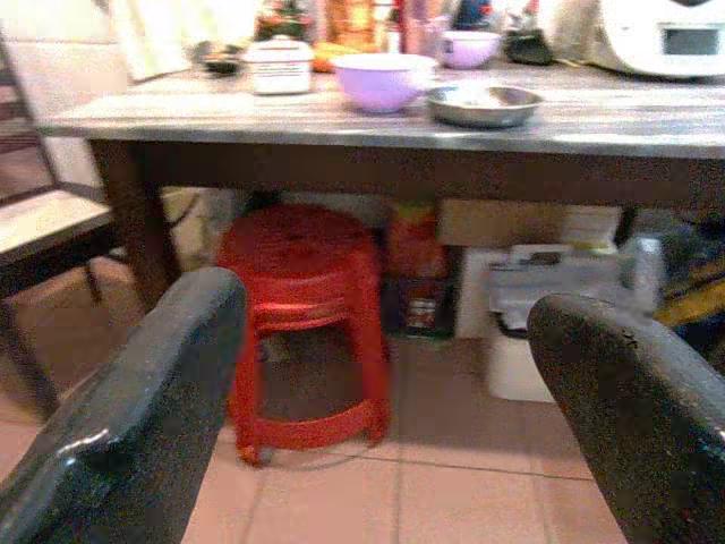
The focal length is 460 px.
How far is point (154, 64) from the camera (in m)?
1.12
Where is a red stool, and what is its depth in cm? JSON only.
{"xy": [304, 307], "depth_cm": 78.0}
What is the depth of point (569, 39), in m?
1.02
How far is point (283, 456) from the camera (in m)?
0.98
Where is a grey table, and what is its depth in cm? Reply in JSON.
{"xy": [341, 119], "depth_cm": 60.8}
